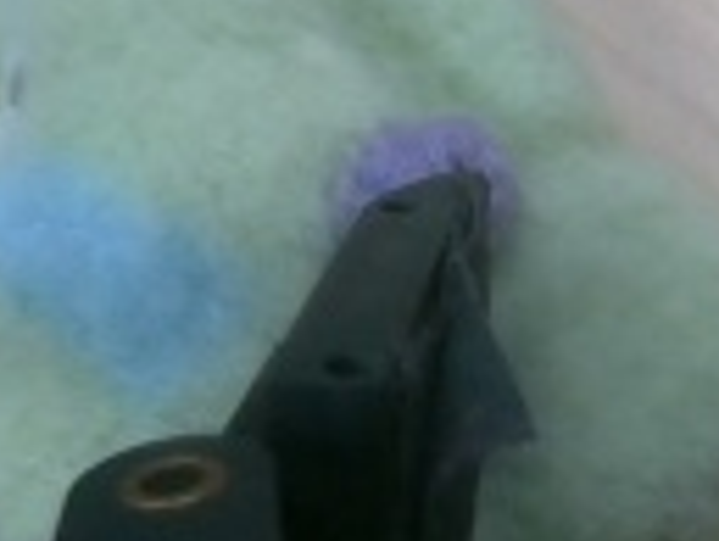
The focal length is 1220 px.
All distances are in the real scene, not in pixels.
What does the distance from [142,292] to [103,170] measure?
0.02 meters

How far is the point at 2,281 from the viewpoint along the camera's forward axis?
123 mm

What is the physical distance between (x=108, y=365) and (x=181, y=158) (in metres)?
0.03

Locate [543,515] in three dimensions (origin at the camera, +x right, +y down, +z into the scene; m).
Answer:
(0.016, 0.022, 0.107)

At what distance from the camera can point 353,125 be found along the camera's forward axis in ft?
0.35

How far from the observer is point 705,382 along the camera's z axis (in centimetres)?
12.0

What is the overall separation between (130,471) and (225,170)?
5.2cm

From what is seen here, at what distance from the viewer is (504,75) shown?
0.452 feet

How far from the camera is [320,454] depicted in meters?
0.07

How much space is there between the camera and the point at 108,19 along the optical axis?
0.12 m

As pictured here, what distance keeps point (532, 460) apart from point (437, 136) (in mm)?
30

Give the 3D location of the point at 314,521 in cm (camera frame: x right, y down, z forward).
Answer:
(-0.2, 1.4, 7.2)

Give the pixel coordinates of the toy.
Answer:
[203,270]

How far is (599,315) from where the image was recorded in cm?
11.6

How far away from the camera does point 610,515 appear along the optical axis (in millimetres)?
112
